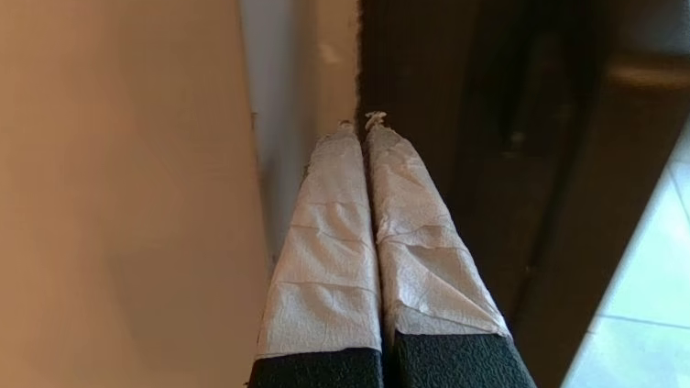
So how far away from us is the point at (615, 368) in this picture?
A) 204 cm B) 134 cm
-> B) 134 cm
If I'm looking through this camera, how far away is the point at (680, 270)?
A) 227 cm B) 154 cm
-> B) 154 cm
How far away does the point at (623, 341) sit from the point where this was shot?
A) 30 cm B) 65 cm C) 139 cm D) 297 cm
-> C) 139 cm
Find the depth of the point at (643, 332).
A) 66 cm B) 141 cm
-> B) 141 cm
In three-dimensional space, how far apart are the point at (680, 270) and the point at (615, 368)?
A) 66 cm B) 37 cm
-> B) 37 cm
